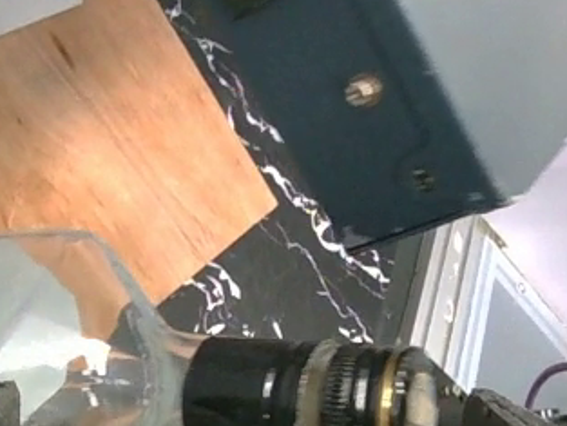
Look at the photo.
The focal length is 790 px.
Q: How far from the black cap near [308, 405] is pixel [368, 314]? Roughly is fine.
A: 46 cm.
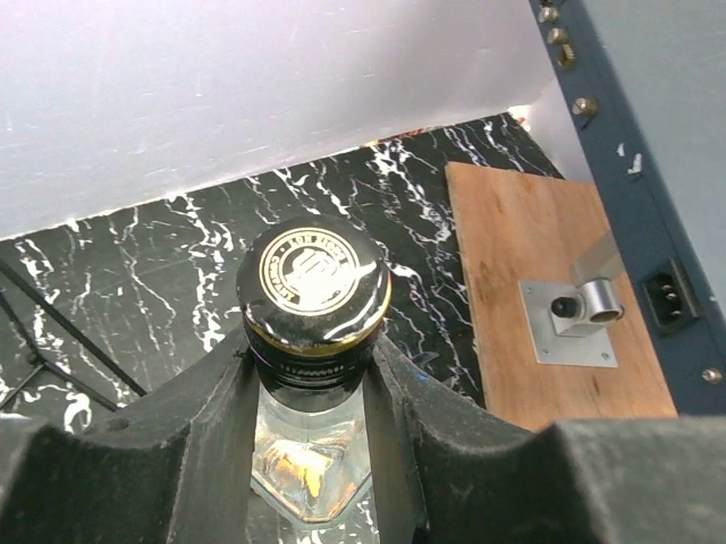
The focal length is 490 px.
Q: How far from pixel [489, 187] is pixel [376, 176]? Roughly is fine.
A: 15 cm.
